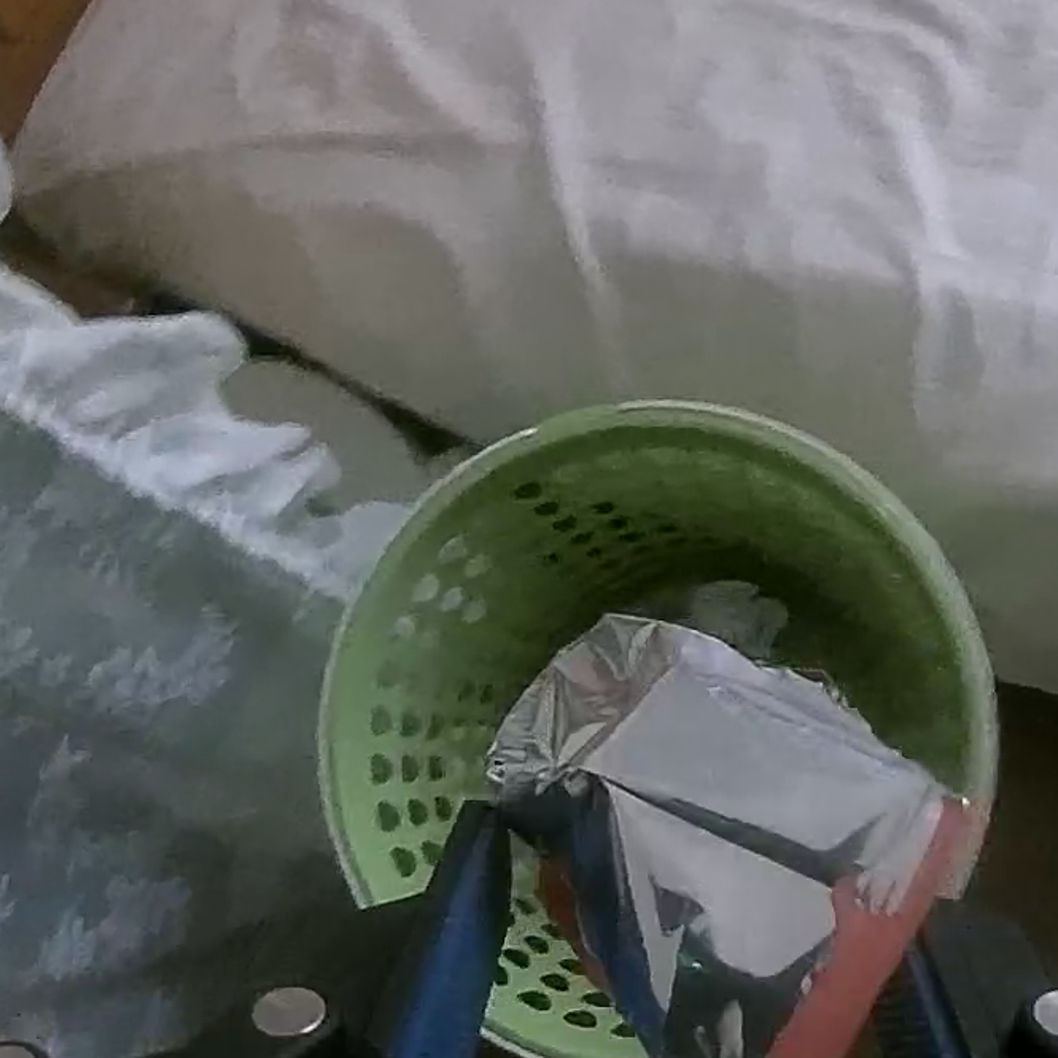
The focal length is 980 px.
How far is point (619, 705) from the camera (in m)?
0.108
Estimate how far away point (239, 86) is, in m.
0.506
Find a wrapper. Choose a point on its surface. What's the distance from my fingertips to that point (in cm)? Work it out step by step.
Where the fingertips would meet: pixel (676, 857), depth ≈ 12.9 cm
Wrapper: pixel (739, 861), depth ≈ 9.4 cm
Forward = object depth − fingertip depth = 9.4 − 12.9 = -3.5 cm
Right of the fingertips ≈ 0.6 cm
Down from the fingertips ≈ -1.0 cm
Total distance = √(forward² + right² + down²) = √((-3.5)² + 0.6² + (-1.0)²) = 3.7 cm
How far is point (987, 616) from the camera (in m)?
0.446
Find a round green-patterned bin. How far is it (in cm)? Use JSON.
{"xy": [606, 509], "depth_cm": 47.4}
